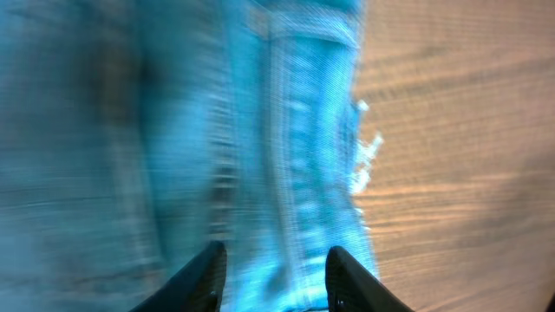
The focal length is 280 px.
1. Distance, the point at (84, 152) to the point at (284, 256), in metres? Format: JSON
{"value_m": 0.162}
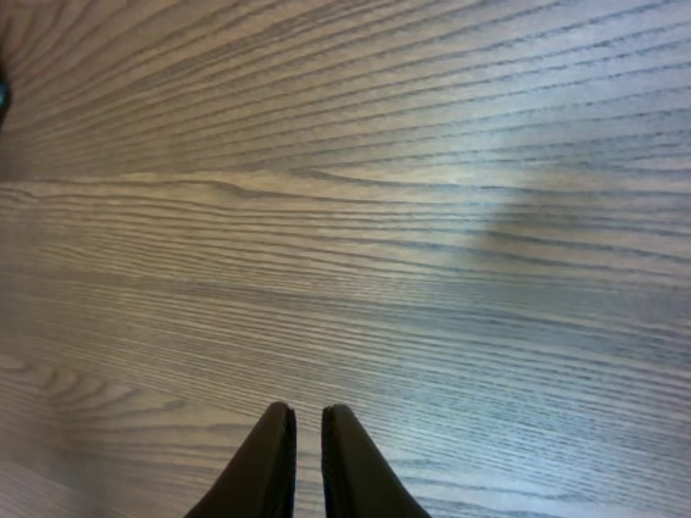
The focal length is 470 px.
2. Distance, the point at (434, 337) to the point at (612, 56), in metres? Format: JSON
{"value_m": 0.150}
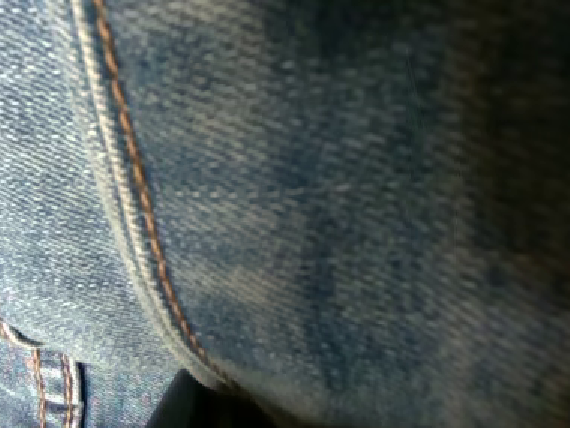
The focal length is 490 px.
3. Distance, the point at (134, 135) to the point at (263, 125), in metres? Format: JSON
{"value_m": 0.020}
